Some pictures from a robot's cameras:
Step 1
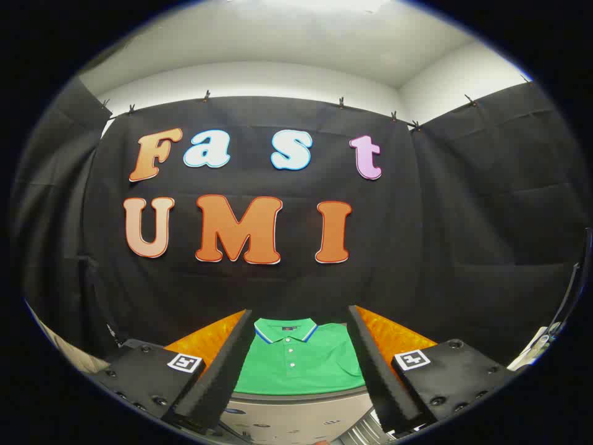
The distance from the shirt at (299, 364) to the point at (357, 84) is 1886 millimetres.
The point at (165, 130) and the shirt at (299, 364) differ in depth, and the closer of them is the shirt at (299, 364).
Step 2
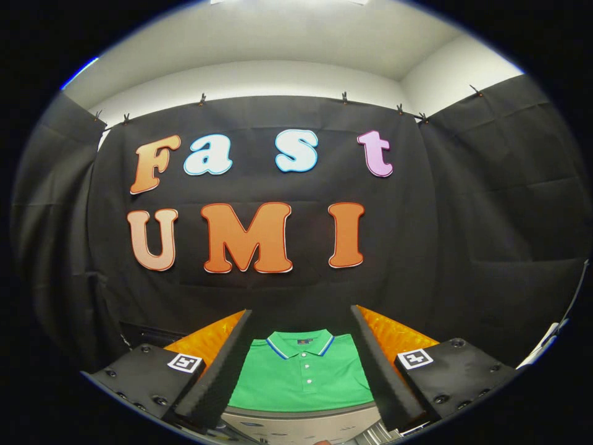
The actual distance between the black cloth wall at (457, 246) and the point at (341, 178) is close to 747 millimetres.
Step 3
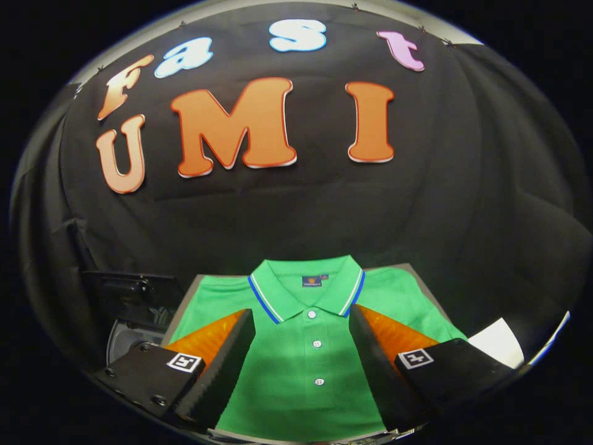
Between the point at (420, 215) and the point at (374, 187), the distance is 243 millimetres.
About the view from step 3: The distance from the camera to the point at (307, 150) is 537 millimetres.
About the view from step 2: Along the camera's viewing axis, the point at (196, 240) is 753 millimetres out.
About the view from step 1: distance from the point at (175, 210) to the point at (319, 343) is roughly 808 millimetres
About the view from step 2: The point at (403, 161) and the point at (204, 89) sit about 1300 millimetres from each other.
